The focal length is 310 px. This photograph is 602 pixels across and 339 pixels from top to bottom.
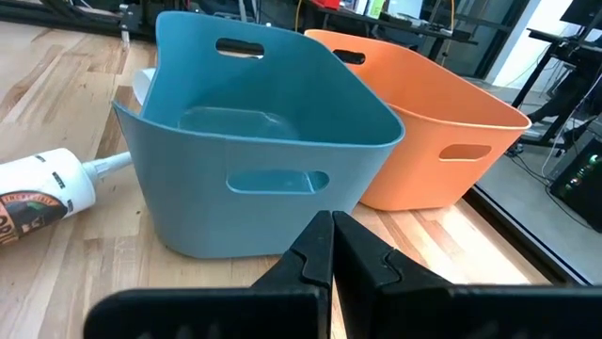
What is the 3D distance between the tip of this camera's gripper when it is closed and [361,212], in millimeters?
217

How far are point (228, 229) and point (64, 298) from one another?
10.4 centimetres

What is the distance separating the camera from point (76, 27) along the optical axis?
56.3 centimetres

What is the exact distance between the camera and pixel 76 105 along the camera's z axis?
0.363m

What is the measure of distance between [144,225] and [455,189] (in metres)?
0.304

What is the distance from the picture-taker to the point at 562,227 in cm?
215.6

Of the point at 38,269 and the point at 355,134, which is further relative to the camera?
the point at 355,134

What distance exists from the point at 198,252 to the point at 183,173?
80mm

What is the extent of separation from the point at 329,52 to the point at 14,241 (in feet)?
1.009

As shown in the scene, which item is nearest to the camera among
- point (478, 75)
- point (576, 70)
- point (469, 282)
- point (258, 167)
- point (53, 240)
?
point (258, 167)

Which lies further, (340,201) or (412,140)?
(412,140)

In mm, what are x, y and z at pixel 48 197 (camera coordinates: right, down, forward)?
(-170, 18, 197)

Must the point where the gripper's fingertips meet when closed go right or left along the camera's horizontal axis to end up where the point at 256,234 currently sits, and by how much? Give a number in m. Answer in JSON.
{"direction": "left", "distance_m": 0.048}

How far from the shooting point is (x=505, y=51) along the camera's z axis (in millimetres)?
3711

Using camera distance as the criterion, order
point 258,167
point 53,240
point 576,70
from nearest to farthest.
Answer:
1. point 258,167
2. point 53,240
3. point 576,70

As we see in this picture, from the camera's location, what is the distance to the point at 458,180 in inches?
12.44

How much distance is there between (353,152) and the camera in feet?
0.593

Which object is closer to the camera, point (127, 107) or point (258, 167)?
point (258, 167)

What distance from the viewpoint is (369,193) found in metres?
0.316

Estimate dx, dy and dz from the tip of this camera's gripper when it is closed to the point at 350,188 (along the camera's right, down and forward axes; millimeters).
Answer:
(17, -6, 94)

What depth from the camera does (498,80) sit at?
152.49 inches

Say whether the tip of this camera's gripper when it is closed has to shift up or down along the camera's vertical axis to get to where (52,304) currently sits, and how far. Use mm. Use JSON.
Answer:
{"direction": "down", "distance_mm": 62}

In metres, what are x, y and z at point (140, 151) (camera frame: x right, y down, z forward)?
(-0.089, -0.010, 0.161)

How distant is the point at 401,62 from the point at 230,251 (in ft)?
1.353

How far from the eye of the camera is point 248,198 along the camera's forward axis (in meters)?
0.189

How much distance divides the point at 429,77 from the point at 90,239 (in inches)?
17.82

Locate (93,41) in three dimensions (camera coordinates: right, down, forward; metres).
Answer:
(-0.388, -0.229, 0.543)
